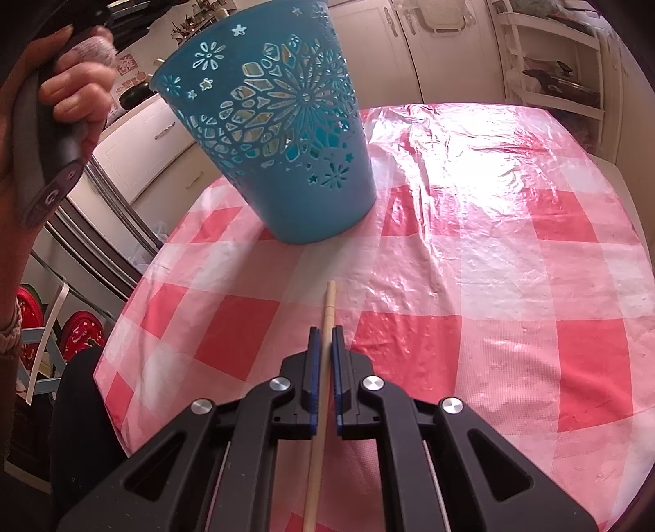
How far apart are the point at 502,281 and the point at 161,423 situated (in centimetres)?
23.7

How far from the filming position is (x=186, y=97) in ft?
0.30

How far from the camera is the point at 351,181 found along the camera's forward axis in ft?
0.52

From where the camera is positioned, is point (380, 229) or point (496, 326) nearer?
point (496, 326)

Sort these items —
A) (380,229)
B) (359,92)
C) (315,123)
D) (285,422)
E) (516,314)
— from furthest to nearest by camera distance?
(359,92) > (380,229) > (315,123) > (516,314) > (285,422)

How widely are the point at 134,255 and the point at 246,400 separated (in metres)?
0.99

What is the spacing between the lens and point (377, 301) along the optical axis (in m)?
0.14

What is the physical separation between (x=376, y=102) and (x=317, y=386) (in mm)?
1183

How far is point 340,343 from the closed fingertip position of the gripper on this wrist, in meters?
0.03

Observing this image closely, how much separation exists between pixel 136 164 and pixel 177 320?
43.26 inches

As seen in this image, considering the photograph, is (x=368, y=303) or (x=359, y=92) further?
(x=359, y=92)

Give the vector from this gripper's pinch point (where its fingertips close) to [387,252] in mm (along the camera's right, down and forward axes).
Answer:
(36, -50, 26)

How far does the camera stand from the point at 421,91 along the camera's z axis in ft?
2.59

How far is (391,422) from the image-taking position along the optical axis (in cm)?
5.9

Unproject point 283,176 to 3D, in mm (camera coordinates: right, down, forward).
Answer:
(-26, -57, 138)

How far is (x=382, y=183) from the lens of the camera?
202mm

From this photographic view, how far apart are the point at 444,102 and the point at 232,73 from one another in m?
1.08

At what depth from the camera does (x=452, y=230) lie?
0.15m

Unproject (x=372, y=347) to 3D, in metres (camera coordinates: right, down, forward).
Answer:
(0.023, 0.037, 0.120)

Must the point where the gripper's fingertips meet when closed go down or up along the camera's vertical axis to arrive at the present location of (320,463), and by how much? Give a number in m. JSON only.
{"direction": "down", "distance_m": 0.049}

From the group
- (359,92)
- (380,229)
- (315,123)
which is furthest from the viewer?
(359,92)

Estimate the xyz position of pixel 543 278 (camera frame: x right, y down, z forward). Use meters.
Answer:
(0.120, 0.003, 0.101)

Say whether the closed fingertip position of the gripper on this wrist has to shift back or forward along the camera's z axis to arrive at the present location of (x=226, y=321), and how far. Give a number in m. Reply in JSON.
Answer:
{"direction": "forward", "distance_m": 0.038}

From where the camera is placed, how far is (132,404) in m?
0.14

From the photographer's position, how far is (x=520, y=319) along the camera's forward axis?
96 millimetres

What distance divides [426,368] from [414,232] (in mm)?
89
